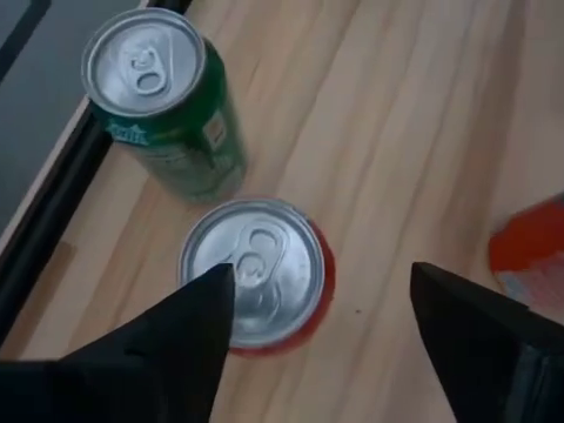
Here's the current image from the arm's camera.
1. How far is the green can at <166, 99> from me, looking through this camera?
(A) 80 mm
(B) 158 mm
B
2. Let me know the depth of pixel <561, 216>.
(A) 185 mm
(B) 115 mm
A
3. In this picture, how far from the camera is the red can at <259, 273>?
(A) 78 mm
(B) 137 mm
B
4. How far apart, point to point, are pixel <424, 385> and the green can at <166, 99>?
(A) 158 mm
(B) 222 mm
B
